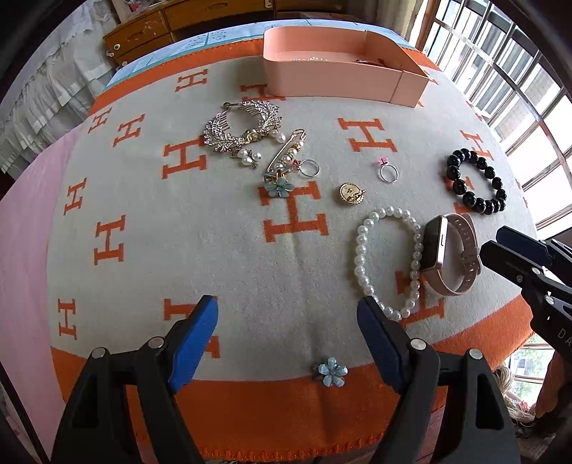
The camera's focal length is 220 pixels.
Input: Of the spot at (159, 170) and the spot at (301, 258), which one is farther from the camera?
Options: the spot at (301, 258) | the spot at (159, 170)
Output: the spot at (159, 170)
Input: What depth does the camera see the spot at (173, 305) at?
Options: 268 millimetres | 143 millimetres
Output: 143 millimetres
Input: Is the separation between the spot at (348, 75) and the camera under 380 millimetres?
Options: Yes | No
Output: Yes
